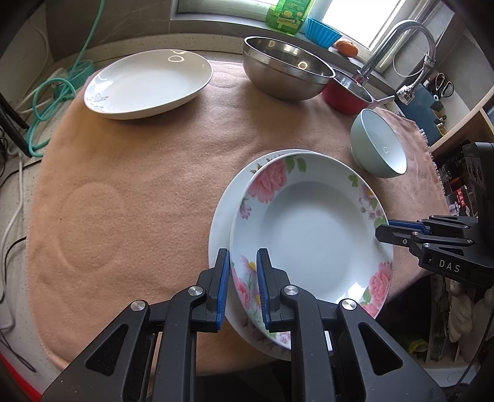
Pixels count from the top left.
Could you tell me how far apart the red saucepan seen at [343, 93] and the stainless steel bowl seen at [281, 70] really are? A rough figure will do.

around 14 cm

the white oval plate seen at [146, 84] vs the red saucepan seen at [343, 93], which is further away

the red saucepan

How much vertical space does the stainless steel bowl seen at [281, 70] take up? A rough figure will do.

around 7 cm

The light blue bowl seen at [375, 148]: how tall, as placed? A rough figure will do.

around 6 cm

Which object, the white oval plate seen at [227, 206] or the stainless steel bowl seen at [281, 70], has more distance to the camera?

the stainless steel bowl

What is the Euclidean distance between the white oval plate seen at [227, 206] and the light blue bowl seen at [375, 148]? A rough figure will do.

around 20 cm

